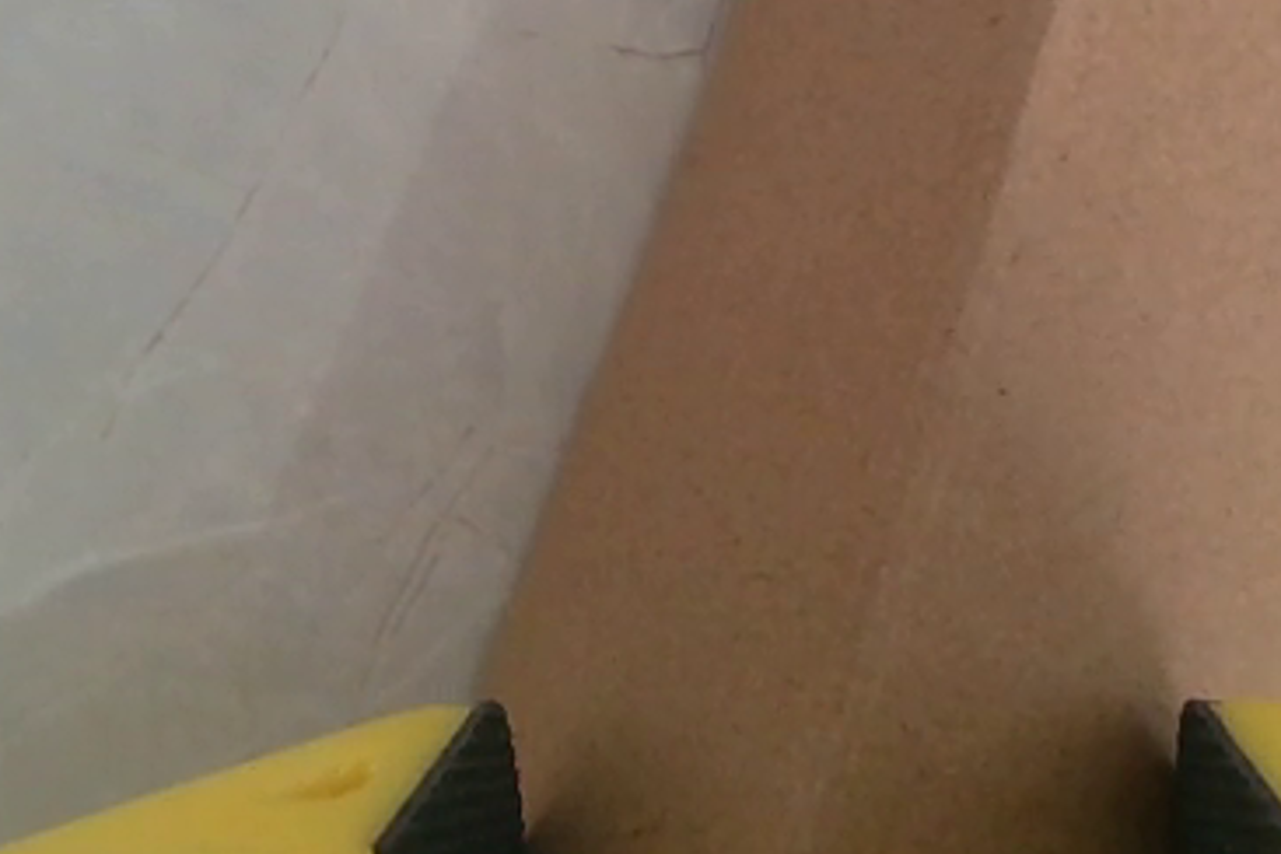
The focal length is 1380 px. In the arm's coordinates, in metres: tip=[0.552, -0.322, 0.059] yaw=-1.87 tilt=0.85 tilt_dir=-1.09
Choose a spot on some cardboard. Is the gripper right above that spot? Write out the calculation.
Cardboard: at (1135, 323)
Going straight down, the gripper lands at: (835, 780)
Error right in the image ≈ 0.014 m
Error up in the image ≈ 0.030 m
Image right, in the arm's axes = (cos(yaw), sin(yaw)) = (cos(-1.87), sin(-1.87)) = (-0.295, -0.956)
Image up, in the arm's axes = (-sin(yaw), cos(yaw)) = (0.956, -0.295)
Move = error right × image right + error up × image up = 0.014 × (-0.295, -0.956) + 0.030 × (0.956, -0.295) = (0.025, -0.022) m
New position = tip + move = (0.552, -0.322) + (0.025, -0.022) = (0.577, -0.344) m
Distance to move = √(0.025² + (-0.022)²) = 0.033 m
Lined up (within 0.02 m)? 0.033 ≥ 0.02, so no
